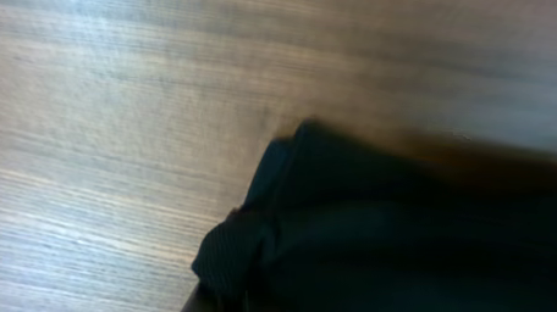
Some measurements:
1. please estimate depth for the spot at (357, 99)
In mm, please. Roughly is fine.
201 mm
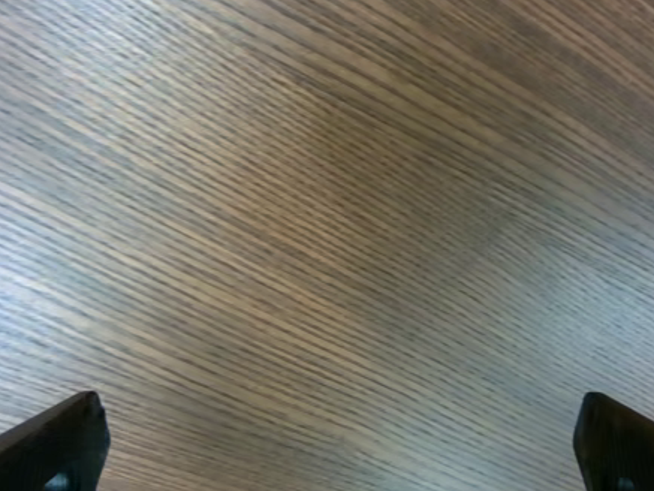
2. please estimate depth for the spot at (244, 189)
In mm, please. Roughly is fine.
135 mm
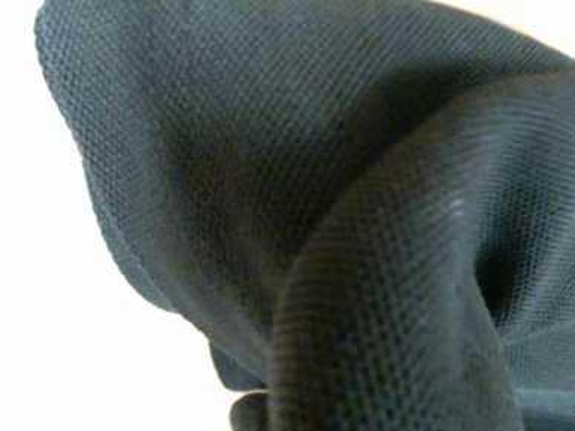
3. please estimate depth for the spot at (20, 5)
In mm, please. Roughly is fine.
87 mm
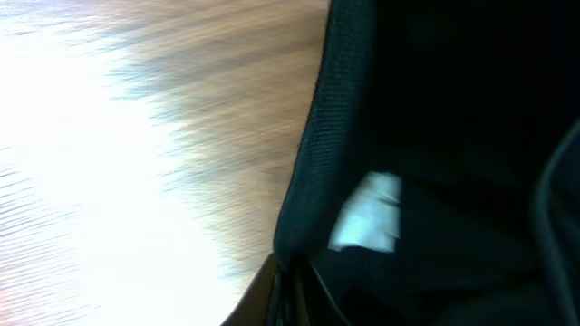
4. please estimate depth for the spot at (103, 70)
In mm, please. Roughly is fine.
119 mm
